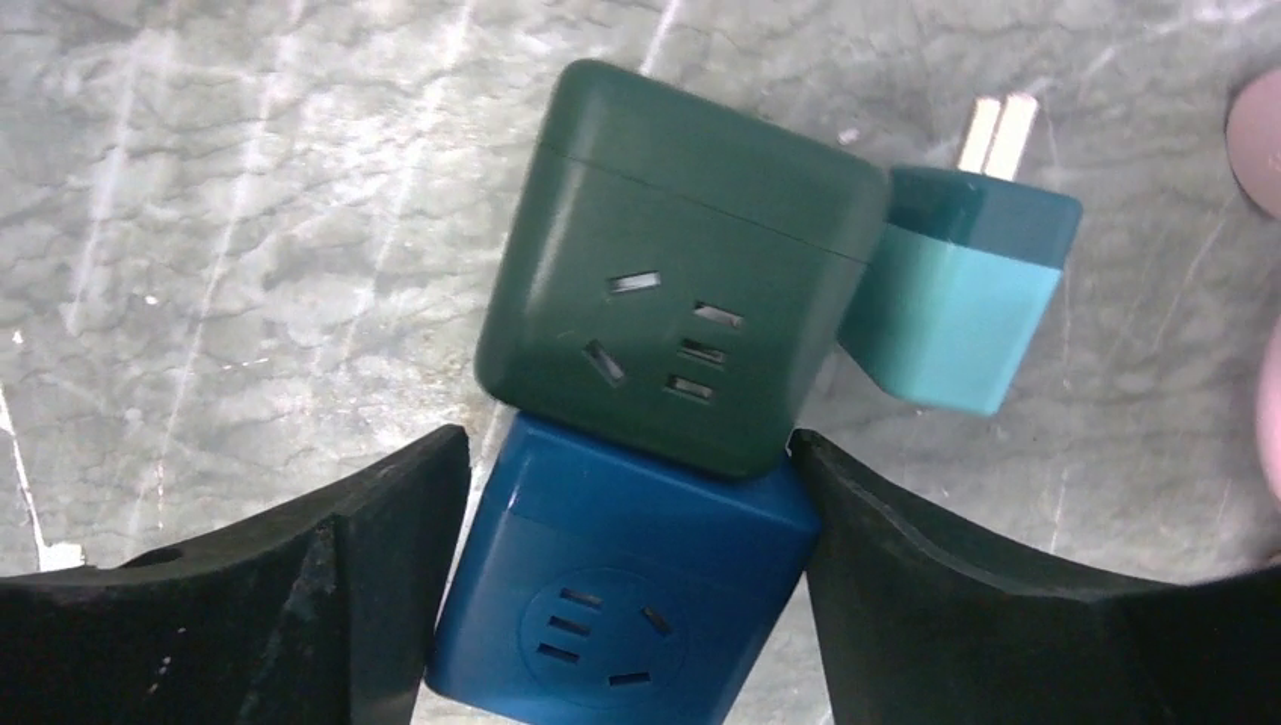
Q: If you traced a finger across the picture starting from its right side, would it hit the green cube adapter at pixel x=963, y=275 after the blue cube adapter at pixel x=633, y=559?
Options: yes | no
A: no
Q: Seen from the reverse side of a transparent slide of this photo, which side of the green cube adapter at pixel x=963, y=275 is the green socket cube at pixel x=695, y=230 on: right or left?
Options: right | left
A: right
